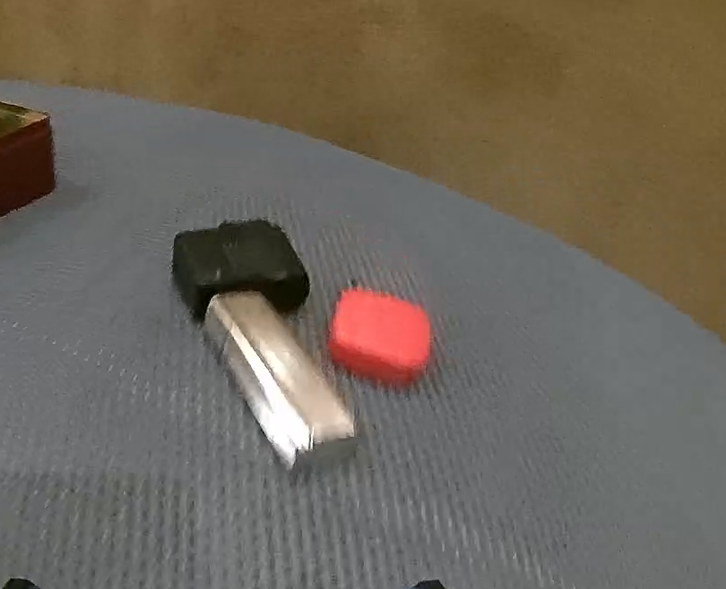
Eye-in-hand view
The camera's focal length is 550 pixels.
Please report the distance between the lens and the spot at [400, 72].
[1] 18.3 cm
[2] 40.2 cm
2
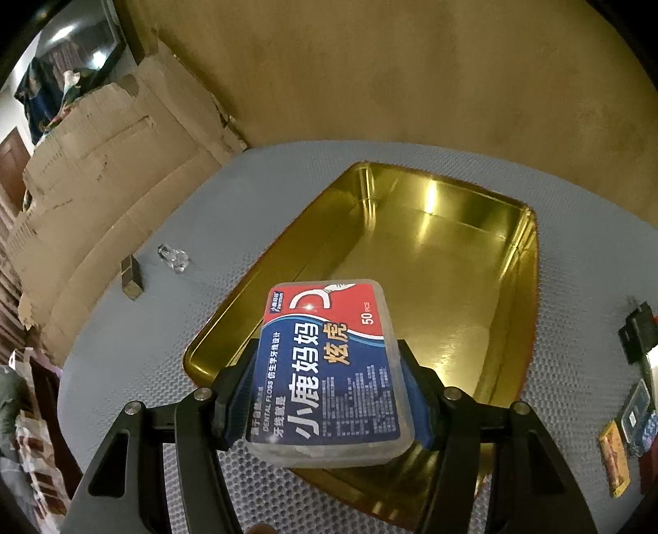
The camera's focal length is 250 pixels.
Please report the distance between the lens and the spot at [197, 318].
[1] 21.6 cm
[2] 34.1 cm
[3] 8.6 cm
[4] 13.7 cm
1
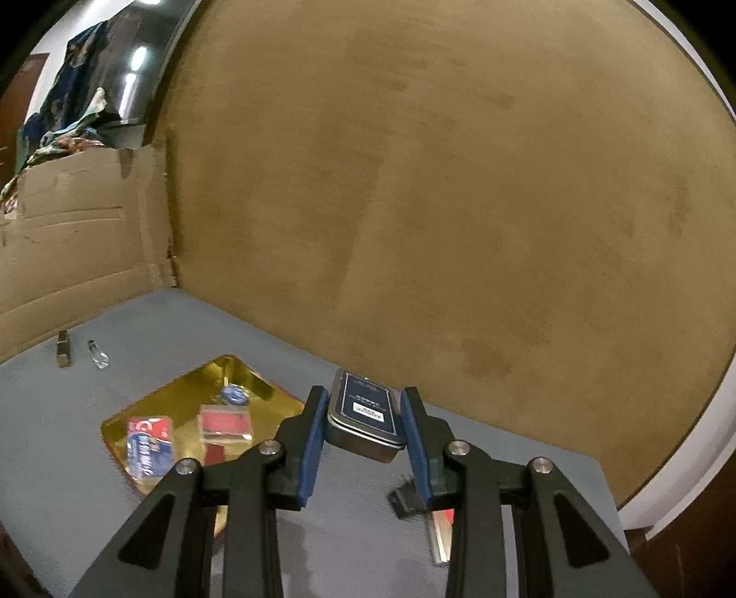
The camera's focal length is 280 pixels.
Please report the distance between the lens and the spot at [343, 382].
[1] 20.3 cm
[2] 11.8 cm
2
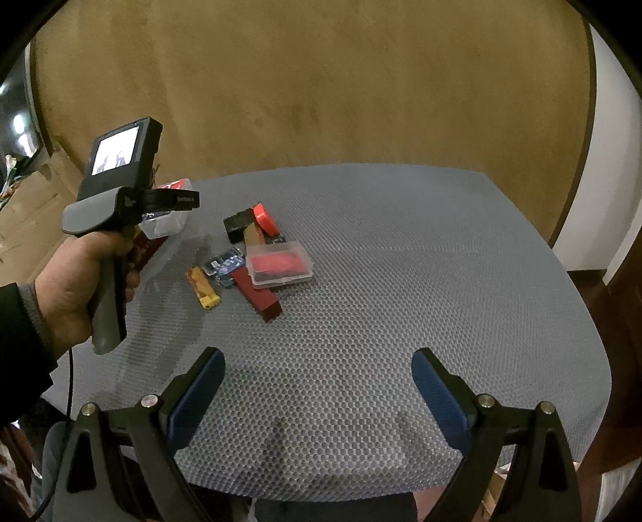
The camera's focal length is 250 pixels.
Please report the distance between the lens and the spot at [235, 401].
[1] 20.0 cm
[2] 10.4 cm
1
